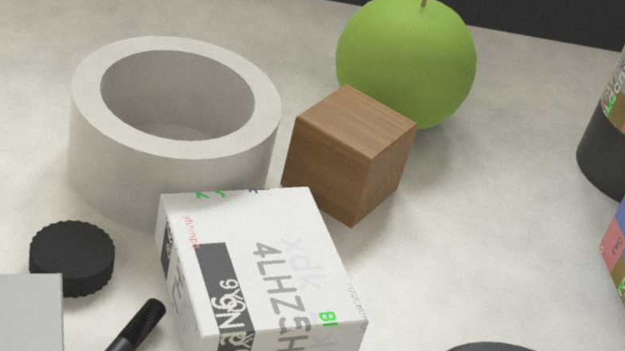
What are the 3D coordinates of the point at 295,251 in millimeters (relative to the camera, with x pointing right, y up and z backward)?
(-8, -34, -443)

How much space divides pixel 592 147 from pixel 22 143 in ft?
1.05

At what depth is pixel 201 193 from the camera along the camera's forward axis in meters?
0.46

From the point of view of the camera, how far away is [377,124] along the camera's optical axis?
0.50 m

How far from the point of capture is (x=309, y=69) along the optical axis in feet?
2.02

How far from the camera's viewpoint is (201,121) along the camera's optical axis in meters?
0.54

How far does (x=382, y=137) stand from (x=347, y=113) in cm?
2.3

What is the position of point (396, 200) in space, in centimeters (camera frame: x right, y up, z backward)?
(4.5, -1.4, -53.2)

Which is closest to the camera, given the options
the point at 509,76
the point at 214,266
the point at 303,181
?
the point at 214,266

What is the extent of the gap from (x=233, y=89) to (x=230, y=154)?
69 mm

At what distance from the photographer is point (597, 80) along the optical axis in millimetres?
677

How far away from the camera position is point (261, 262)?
43.3 centimetres

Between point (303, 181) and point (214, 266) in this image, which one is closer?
point (214, 266)

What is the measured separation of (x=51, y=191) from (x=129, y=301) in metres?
0.08

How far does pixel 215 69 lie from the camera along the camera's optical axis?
517 mm

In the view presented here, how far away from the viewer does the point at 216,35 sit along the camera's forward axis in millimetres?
623

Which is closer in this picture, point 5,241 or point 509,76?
point 5,241

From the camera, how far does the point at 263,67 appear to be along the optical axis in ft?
1.99

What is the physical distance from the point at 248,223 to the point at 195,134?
10.7 cm

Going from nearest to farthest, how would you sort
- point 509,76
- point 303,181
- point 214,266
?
point 214,266 → point 303,181 → point 509,76

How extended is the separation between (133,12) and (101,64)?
143mm

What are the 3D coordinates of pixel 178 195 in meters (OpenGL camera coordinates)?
(-0.061, -0.009, -0.456)
